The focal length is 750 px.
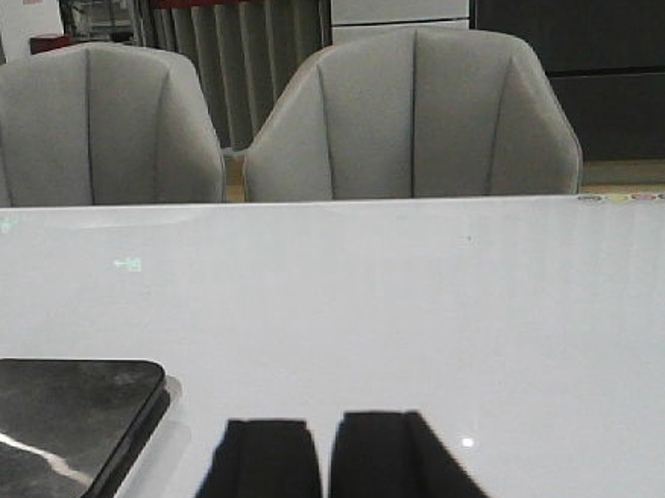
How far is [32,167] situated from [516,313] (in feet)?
3.04

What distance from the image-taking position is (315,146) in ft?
3.82

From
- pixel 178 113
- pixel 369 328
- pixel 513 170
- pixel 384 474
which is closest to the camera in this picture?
pixel 384 474

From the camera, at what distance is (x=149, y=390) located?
445 mm

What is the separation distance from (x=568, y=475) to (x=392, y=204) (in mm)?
503

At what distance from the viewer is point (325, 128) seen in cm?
117.6

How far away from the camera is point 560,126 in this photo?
40.81 inches

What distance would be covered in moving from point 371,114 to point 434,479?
1106mm

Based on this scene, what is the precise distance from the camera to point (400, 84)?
1.19 metres

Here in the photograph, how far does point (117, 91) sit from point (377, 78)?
0.42 metres

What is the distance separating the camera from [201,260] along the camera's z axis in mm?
751

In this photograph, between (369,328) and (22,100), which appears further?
(22,100)

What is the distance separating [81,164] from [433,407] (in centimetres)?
95.1

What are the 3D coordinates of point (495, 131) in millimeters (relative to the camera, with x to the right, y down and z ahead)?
(240, -173, 1119)

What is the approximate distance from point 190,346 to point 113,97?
2.519 feet

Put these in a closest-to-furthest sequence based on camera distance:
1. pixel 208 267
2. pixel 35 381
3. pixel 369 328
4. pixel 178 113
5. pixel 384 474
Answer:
pixel 384 474 → pixel 35 381 → pixel 369 328 → pixel 208 267 → pixel 178 113

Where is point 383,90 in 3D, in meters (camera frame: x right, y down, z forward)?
(0.079, -0.248, 1.183)

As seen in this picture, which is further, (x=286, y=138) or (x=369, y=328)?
(x=286, y=138)

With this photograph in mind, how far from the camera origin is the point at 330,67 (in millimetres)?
1177

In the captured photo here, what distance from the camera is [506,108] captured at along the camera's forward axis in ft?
3.62

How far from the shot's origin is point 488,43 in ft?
3.76

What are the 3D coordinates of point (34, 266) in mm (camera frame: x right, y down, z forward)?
(-307, 18, 761)
